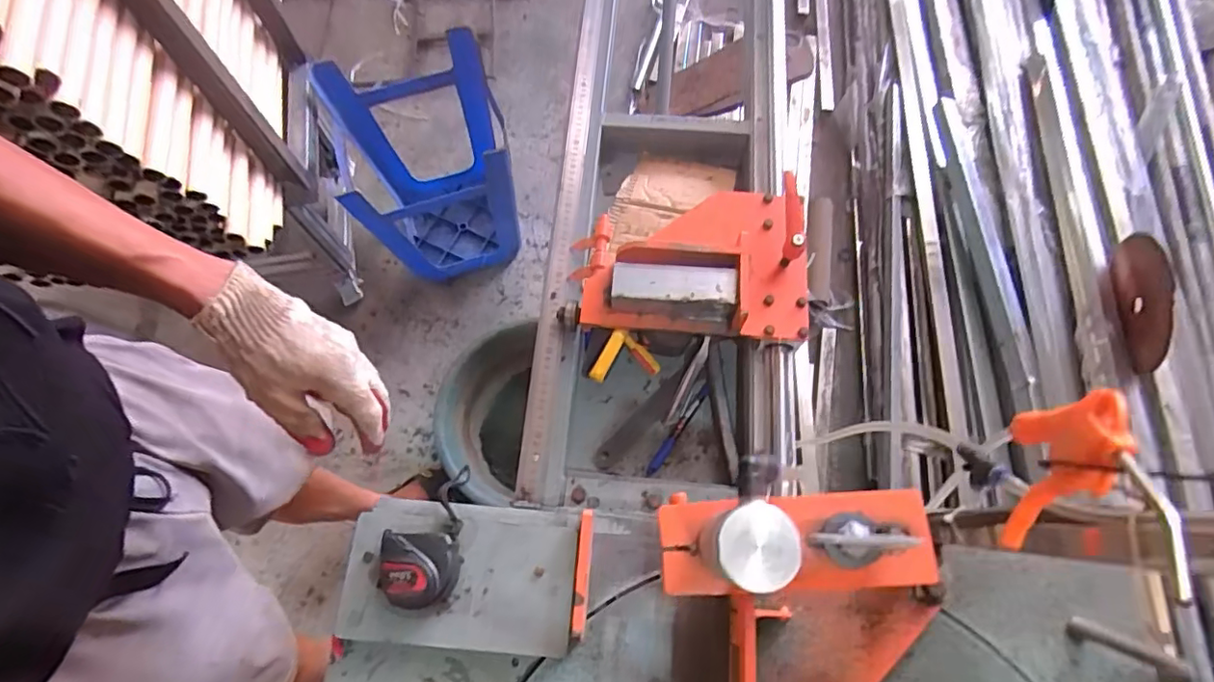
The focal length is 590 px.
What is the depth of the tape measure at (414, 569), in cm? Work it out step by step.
Edge pixels: (378, 565), (461, 565)
True span parallel to the image plane ~ 7.2 cm
Span in the image = 461 - 378 = 83 px
Depth = focal length * true span / span in the image = 590 * 7.2 / 83 = 51.2 cm
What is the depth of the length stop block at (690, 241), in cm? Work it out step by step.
Edge pixels: (570, 276), (807, 276)
True span parallel to the image plane ~ 26.6 cm
Span in the image = 807 - 570 = 237 px
Depth = focal length * true span / span in the image = 590 * 26.6 / 237 = 66.2 cm
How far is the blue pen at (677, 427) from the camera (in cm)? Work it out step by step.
Edge pixels: (708, 384), (647, 477)
True span parallel to the image plane ~ 13.2 cm
Span in the image = sqrt((708 - 647)**2 + (477 - 384)**2) = 111 px
Depth = focal length * true span / span in the image = 590 * 13.2 / 111 = 70.2 cm
